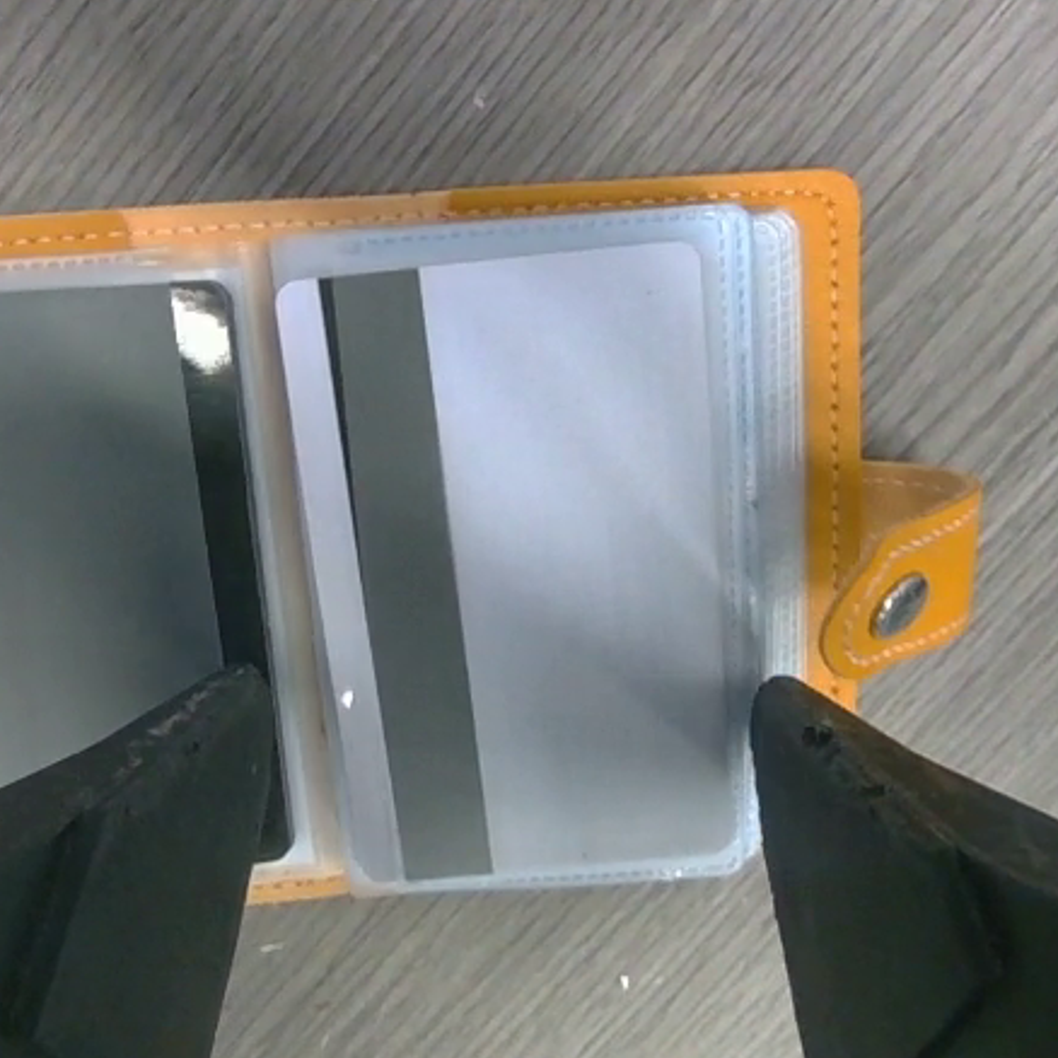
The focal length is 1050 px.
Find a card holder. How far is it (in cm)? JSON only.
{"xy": [399, 448], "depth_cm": 13.7}
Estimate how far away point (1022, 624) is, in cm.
17.0
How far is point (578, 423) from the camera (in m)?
0.136
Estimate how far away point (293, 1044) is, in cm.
17.3
